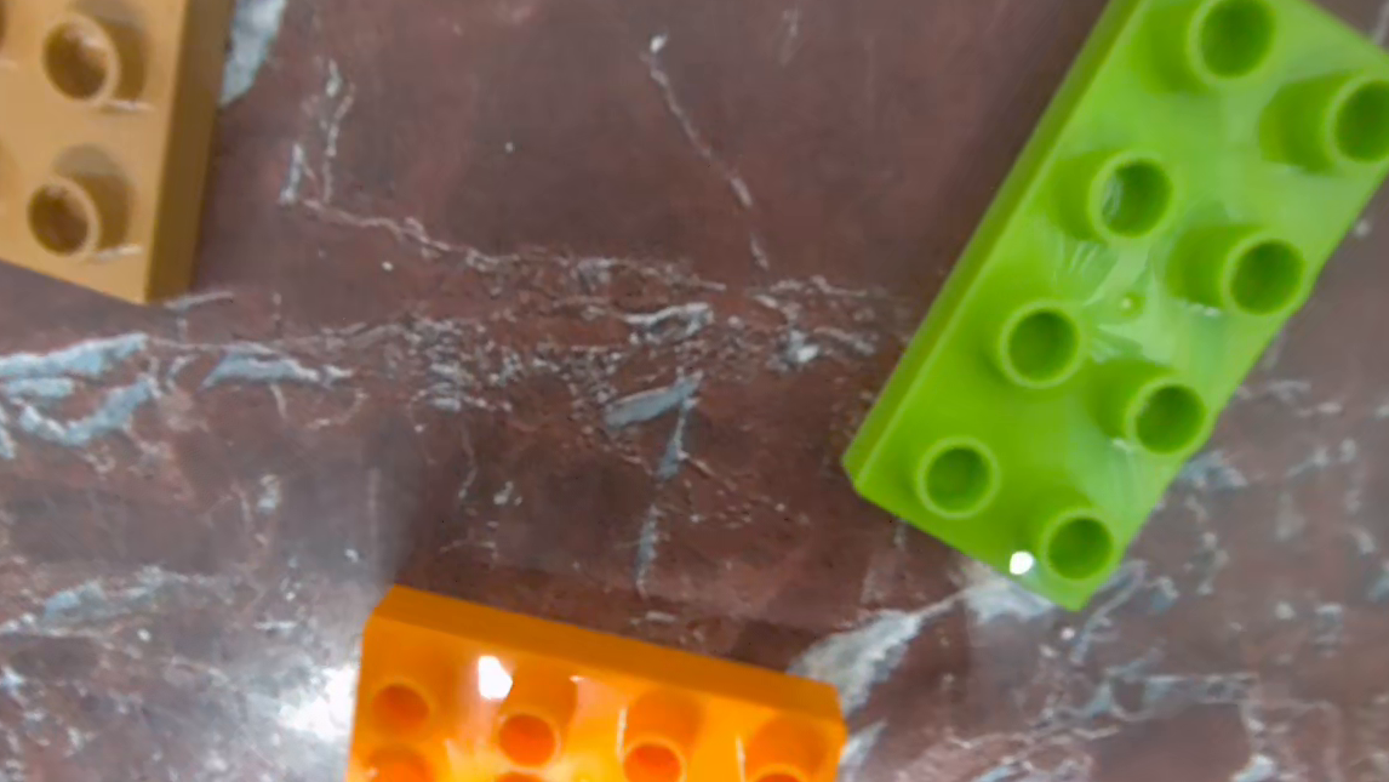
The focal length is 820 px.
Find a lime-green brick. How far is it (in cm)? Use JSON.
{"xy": [1227, 127], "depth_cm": 8.5}
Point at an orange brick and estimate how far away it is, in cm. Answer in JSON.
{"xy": [564, 753], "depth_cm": 9.9}
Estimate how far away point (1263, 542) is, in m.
0.106
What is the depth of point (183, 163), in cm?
9.6
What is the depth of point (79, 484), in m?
0.114
